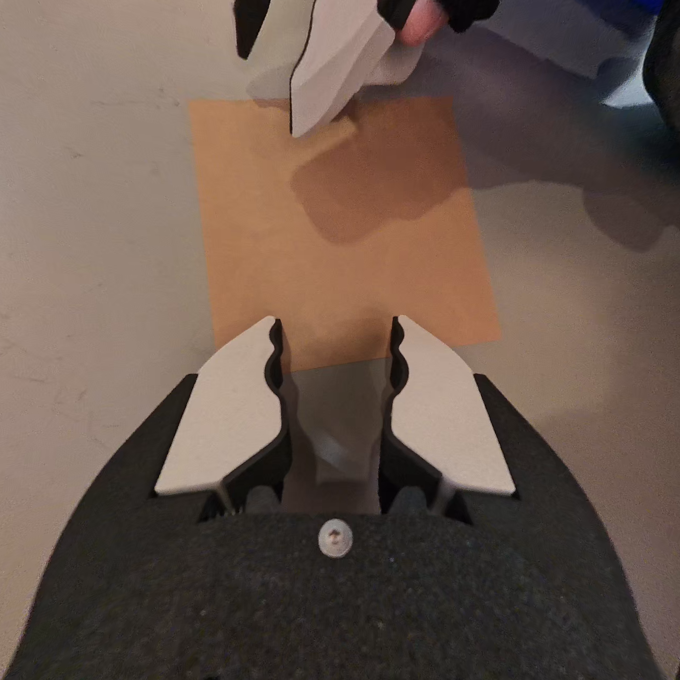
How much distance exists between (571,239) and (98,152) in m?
0.268

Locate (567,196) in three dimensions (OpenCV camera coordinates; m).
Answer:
(0.141, -0.089, 0.177)

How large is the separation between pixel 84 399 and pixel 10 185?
0.365 ft

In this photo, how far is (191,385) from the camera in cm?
8.6

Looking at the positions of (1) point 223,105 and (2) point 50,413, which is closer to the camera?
(2) point 50,413

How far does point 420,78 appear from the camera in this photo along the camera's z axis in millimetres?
175

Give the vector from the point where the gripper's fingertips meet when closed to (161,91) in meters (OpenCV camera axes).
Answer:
(-0.095, -0.124, 0.011)

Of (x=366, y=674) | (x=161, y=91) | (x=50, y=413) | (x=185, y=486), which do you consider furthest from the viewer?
(x=161, y=91)

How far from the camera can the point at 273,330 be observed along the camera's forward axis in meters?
0.114

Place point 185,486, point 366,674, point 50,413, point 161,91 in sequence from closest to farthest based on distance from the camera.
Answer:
point 366,674 < point 185,486 < point 50,413 < point 161,91

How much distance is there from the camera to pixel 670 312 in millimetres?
175

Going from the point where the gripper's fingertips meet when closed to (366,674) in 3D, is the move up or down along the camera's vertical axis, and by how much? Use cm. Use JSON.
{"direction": "down", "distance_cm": 5.2}

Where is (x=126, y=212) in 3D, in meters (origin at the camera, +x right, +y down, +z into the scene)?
(-0.108, -0.064, 0.144)

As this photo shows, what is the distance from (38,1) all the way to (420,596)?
0.298 m

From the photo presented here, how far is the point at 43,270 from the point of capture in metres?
0.136

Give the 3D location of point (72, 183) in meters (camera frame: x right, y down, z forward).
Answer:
(-0.134, -0.078, 0.142)

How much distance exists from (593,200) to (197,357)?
0.825 ft

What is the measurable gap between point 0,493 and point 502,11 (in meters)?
0.386

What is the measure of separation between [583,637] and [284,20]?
0.892ft

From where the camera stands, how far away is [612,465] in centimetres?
15.8

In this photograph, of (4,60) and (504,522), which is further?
(4,60)

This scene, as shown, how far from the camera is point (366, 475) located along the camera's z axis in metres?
0.142

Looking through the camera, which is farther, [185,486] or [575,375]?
[575,375]

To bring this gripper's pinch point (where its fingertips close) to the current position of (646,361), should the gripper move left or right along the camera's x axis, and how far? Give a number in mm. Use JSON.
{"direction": "right", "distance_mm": 182}

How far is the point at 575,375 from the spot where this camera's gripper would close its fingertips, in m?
0.140

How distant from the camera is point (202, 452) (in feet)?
0.220

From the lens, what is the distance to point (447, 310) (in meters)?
0.159
